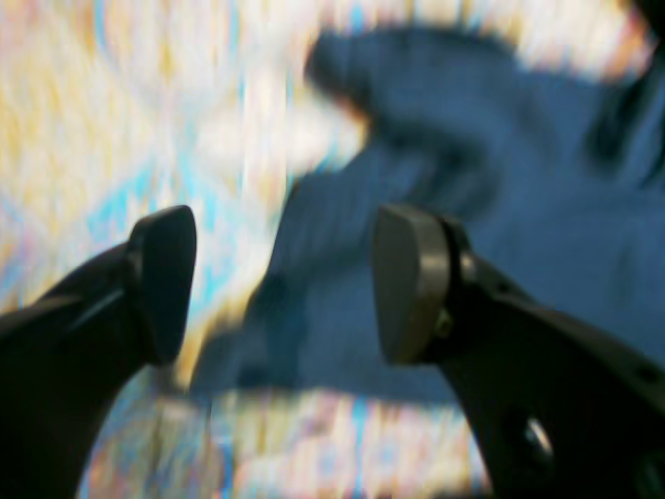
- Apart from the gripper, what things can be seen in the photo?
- Dark blue cloth, colorful patterned surface
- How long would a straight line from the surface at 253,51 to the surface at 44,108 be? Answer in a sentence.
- A straight line from the surface at 253,51 to the surface at 44,108 would be 13.0 cm long.
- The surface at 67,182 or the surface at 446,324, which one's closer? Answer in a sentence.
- Weighing the surface at 446,324 against the surface at 67,182 for camera distance, the nearer is the surface at 446,324.
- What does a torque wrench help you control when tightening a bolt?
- How tight the bolt gets
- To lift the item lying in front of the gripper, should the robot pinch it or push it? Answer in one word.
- Pinch
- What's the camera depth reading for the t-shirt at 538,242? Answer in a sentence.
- In this image, the depth of the t-shirt at 538,242 is roughly 27.3 cm.
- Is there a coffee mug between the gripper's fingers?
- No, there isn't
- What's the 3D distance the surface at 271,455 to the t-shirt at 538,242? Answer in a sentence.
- Measured point to point, the surface at 271,455 and the t-shirt at 538,242 are 22.7 cm apart.
